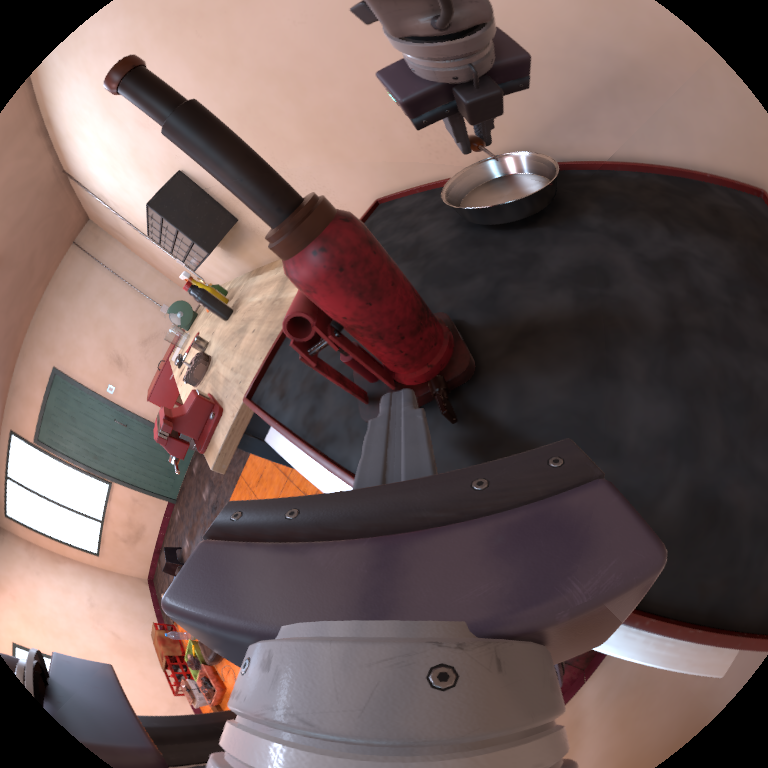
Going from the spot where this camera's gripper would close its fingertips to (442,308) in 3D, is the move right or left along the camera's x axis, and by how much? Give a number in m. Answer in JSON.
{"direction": "right", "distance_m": 0.045}

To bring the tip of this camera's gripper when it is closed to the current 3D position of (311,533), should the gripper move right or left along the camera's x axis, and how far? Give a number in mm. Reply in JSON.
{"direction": "left", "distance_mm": 29}

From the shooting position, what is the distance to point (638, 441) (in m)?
0.119

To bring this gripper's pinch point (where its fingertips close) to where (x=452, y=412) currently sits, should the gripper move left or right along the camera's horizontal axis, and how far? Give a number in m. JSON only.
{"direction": "right", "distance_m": 0.036}

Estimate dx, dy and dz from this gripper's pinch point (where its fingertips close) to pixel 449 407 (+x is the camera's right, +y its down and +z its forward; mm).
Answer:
(34, 1, 7)

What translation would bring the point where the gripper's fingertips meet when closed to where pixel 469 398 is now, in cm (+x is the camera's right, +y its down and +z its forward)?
(5.2, -0.5, 1.8)

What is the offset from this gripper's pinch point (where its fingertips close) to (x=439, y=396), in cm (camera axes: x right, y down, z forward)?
(2.6, -0.7, 0.4)

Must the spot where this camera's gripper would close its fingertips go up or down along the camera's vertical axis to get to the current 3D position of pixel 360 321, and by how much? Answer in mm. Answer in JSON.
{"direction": "up", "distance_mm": 53}

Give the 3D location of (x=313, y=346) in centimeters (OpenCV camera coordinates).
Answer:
(-4.7, -2.5, 18.6)

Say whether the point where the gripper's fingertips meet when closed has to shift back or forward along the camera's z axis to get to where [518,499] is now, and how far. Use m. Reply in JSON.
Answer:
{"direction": "back", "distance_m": 0.131}

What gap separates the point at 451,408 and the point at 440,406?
0.051 ft

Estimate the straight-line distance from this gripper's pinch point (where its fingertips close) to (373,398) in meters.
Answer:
0.057

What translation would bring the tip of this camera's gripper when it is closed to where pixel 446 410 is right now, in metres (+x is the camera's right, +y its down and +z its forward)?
(0.029, 0.002, -0.004)

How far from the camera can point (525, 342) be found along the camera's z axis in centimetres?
19.5

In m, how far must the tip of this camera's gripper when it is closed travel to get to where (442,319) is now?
0.095

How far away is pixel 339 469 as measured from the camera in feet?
0.752

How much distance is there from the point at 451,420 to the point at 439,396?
0.019 metres

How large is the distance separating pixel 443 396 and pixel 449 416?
0.048ft

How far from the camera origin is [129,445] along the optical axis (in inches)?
89.53

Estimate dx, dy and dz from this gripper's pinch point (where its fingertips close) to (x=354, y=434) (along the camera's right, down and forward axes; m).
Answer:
(-0.038, 0.030, 0.066)
